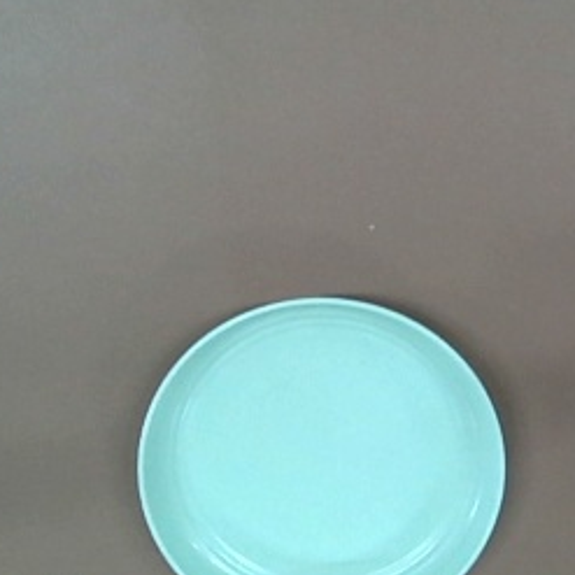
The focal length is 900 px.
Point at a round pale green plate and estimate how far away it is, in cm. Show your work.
Pixel: (322, 450)
Edges: (140, 467), (503, 467)
Apparent size = 503 - 140 = 363 px
Real size ≈ 19.7 cm
Distance = focal length × real size / apparent size = 900 × 19.7 / 363 = 48.8 cm
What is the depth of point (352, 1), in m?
0.460
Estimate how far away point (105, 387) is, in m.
0.499
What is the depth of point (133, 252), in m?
0.483
